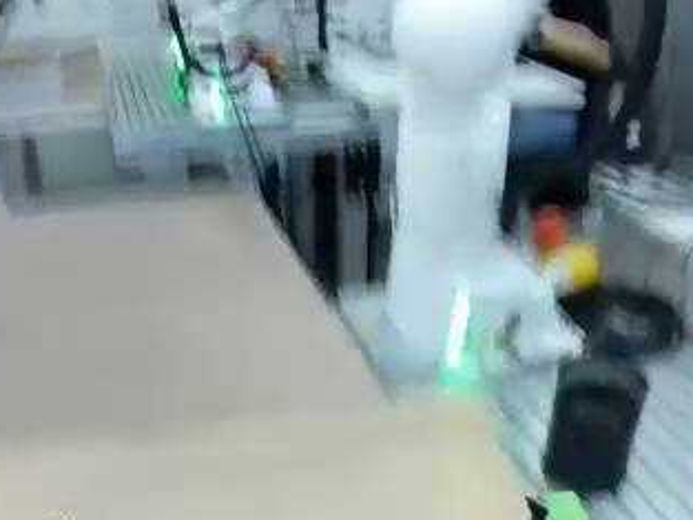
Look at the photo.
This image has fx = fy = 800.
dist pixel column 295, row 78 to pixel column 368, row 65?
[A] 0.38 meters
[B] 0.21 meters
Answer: [B] 0.21 meters
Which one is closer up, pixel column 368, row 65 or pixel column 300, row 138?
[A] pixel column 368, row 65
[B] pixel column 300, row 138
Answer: [B] pixel column 300, row 138
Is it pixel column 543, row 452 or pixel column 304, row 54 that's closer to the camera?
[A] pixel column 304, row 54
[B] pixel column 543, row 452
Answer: [B] pixel column 543, row 452
